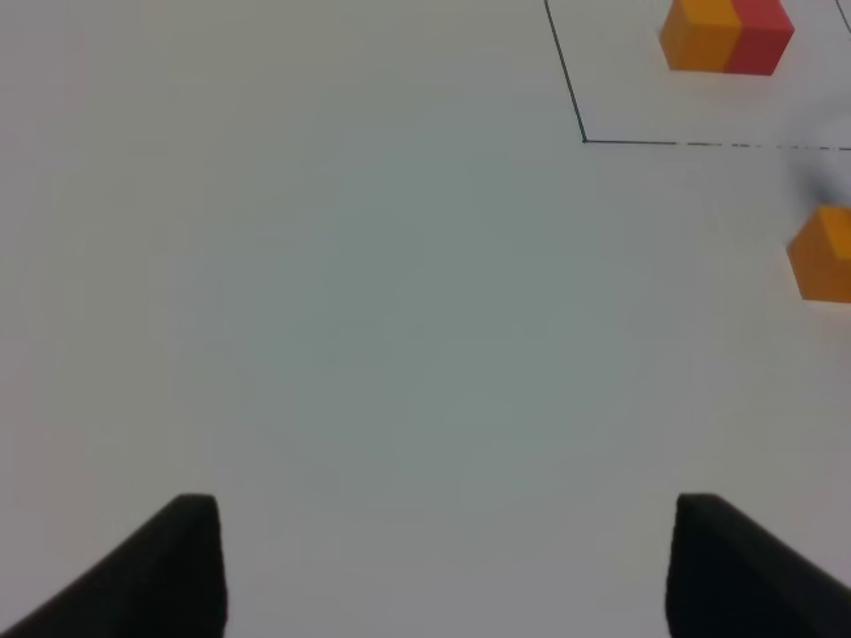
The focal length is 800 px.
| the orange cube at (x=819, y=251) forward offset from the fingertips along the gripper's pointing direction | 0.34 metres |
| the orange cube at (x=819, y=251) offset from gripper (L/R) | right: 0.22 metres |
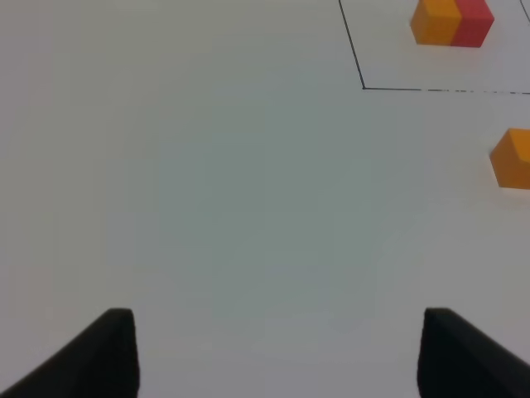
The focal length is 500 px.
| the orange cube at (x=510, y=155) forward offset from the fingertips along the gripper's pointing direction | 0.34 metres |
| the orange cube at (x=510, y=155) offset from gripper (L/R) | right: 0.22 metres |
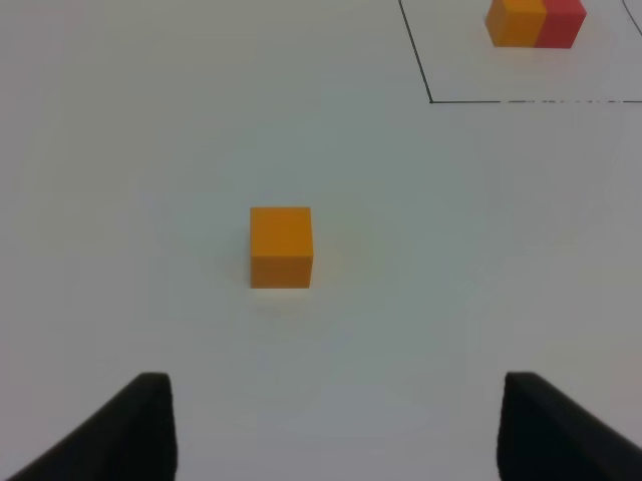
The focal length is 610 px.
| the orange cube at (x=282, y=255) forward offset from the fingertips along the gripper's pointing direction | 0.24 metres |
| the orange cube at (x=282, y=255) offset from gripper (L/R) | left: 0.03 metres |
